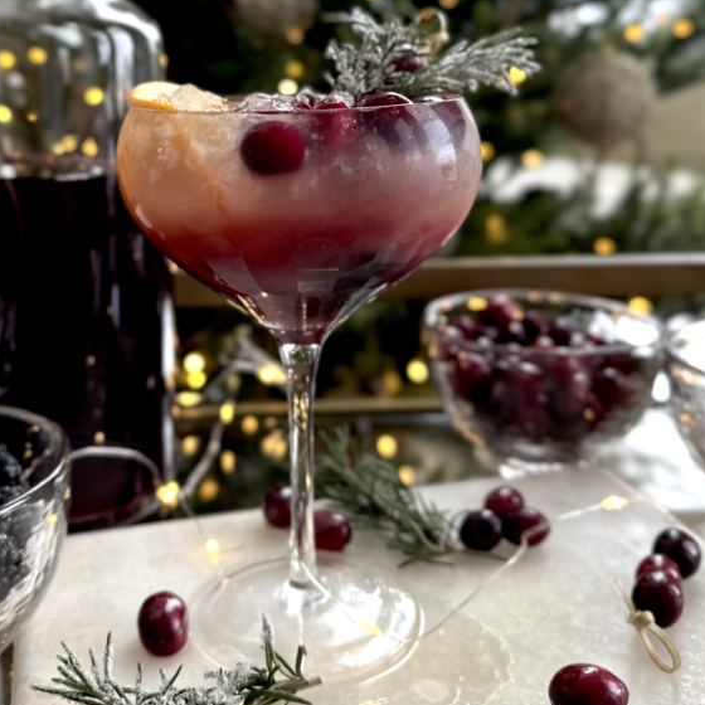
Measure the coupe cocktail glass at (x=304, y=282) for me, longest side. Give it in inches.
6.2
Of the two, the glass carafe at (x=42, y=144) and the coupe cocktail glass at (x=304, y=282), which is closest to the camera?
coupe cocktail glass
